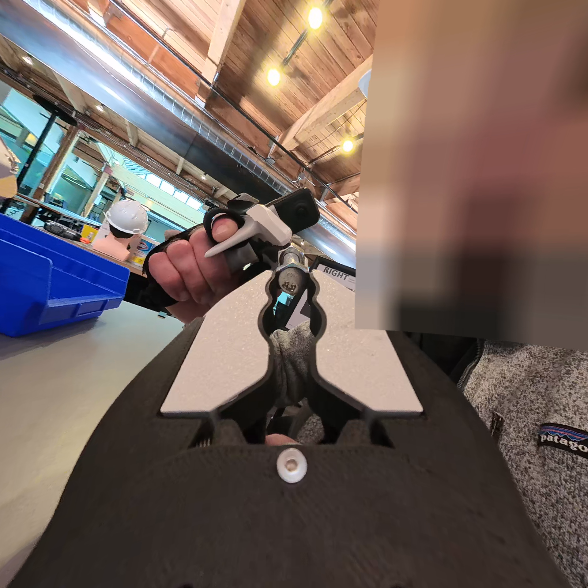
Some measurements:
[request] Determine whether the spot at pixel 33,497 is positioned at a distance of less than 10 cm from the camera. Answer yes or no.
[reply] no
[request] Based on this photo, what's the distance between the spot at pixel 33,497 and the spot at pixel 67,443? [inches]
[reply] 1.9
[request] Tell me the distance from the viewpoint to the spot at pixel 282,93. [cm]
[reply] 321.7
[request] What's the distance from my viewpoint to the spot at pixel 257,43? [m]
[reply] 2.707
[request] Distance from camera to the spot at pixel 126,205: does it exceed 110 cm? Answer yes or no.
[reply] yes
